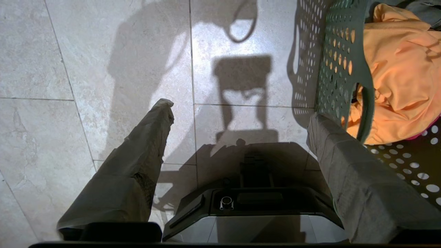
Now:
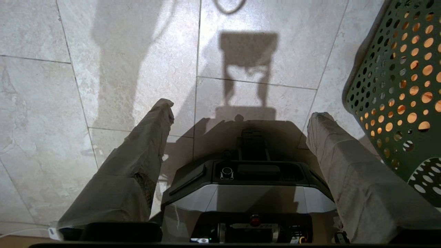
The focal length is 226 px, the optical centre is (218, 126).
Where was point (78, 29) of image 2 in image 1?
[79, 68]
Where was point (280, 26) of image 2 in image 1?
[272, 48]
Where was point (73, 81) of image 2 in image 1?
[77, 117]
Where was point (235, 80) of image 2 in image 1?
[232, 105]
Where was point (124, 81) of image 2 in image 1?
[124, 114]
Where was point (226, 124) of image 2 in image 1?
[228, 149]
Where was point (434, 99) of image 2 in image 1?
moved
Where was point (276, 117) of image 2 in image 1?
[279, 139]
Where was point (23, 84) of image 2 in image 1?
[32, 123]
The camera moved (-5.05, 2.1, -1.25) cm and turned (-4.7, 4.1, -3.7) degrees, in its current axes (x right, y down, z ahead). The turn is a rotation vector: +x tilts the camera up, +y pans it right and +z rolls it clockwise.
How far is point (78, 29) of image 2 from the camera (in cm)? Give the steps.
In image 1: (79, 68)
Lens distortion: small
Without the rotation = (79, 68) rotated by (4.7, -4.1, 3.7) degrees = (56, 34)
Shift in x = 56 − 78 = -22 px
Pixels from centre = 56 − 218 = -162 px
Depth = (focal length × move right − pixels from centre × move ahead) / shift = (226 × (-5.05) − (-162) × (-1.25)) / (-22) = (-1141.3 − 202.5) / (-22) = -1343.8 / (-22) = 61.1 cm
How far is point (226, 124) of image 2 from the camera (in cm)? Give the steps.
In image 1: (228, 149)
Lens distortion: small
Without the rotation = (228, 149) rotated by (4.7, -4.1, 3.7) degrees = (211, 130)
Shift in x = 211 − 226 = -15 px
Pixels from centre = 211 − 218 = -7 px
Depth = (focal length × move right − pixels from centre × move ahead) / shift = (226 × (-5.05) − (-7) × (-1.25)) / (-15) = (-1141.3 − 8.75) / (-15) = -1150.05 / (-15) = 76.7 cm
